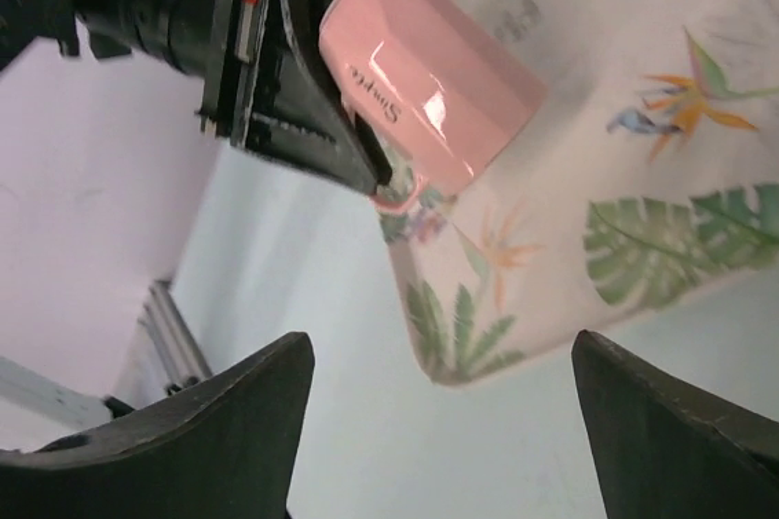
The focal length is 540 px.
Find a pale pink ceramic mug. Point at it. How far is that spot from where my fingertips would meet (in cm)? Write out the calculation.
Where the fingertips would meet: pixel (442, 342), depth ≈ 14.9 cm
Pale pink ceramic mug: pixel (438, 75), depth ≈ 26.3 cm
Ahead = object depth - fingertip depth = 26.3 - 14.9 = 11.4 cm
Right of the fingertips ≈ -0.3 cm
Down from the fingertips ≈ -11.8 cm
Straight-line distance = √(ahead² + right² + down²) = √(11.4² + (-0.3)² + (-11.8)²) = 16.4 cm
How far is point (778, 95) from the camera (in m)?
0.273
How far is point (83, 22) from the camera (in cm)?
31.5
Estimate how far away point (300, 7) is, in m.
0.278
